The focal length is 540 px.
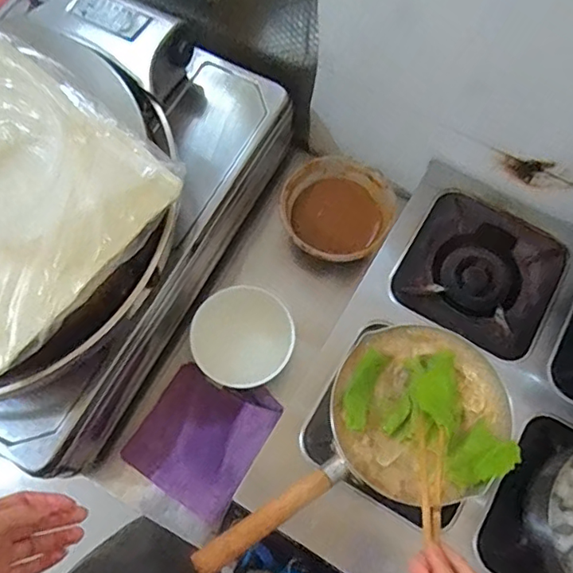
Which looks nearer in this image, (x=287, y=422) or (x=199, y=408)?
(x=287, y=422)

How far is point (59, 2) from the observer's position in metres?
0.68

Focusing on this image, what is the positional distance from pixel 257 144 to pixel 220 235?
131 mm

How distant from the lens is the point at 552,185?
67.6cm

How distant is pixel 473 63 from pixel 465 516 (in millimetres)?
529

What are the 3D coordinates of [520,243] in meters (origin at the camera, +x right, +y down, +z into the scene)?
(0.304, -0.055, 0.710)

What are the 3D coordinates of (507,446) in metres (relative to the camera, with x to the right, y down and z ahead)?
(0.216, 0.156, 0.534)

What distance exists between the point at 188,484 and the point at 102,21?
59.0 cm

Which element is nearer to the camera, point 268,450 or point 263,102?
point 268,450

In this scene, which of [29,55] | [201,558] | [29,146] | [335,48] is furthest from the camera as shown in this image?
[335,48]

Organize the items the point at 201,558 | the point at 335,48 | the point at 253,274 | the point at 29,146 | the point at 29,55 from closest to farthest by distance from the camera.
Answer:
1. the point at 201,558
2. the point at 29,146
3. the point at 29,55
4. the point at 335,48
5. the point at 253,274

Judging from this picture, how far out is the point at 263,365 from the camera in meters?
0.72

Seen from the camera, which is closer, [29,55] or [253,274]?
[29,55]

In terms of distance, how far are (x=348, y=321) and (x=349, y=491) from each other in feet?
0.64

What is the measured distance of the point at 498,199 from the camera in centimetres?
72.7

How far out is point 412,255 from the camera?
0.70 meters

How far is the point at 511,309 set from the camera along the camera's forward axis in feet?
2.25

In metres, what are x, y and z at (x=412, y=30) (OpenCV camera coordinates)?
(0.152, -0.308, 0.656)

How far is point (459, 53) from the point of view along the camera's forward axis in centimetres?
66.2

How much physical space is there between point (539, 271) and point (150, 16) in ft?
1.92

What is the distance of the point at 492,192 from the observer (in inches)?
28.54

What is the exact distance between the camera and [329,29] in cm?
66.2

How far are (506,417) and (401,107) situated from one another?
416 millimetres
